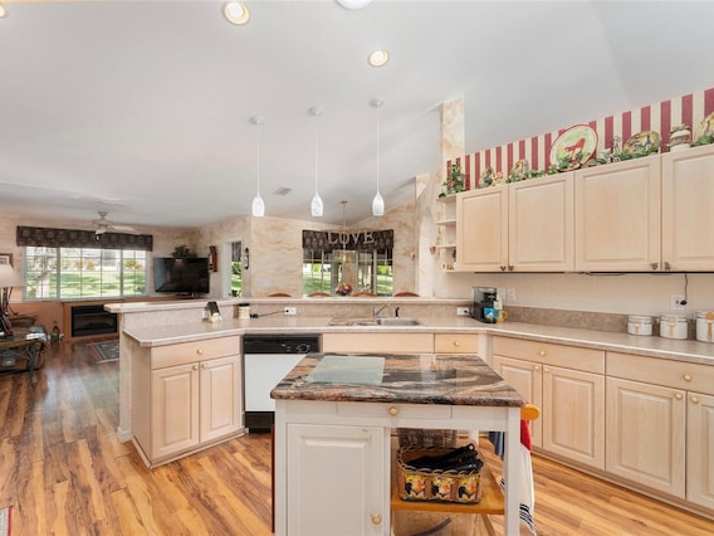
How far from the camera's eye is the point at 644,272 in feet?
6.92

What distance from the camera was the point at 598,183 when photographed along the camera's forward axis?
7.07ft

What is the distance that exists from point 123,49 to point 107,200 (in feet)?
11.5

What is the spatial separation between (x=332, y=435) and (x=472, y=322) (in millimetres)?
1917

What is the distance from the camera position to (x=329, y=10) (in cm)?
198

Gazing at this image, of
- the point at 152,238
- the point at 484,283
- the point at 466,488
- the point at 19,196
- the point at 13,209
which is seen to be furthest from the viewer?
the point at 152,238

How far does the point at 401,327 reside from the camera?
2.53 m

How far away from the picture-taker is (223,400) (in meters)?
2.48

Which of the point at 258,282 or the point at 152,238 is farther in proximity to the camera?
the point at 152,238

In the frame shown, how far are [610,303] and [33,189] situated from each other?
6.50m

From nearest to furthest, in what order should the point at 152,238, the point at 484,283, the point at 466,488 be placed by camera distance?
1. the point at 466,488
2. the point at 484,283
3. the point at 152,238

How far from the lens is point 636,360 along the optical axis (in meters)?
1.84

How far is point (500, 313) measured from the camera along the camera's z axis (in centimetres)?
279

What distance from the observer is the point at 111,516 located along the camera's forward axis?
177cm

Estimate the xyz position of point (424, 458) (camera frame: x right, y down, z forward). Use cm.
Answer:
(27, 76, 128)

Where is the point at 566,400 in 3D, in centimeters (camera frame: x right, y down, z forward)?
(139, 88, 208)

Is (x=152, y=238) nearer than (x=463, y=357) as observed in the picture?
No

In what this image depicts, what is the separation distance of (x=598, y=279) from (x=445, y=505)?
215 cm

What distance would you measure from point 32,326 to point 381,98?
6.45 meters

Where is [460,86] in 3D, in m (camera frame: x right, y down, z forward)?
(0.96, -1.66, 2.90)

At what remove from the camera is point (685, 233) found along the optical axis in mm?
1858

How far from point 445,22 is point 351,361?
228 cm

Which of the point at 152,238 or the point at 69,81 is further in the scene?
the point at 152,238
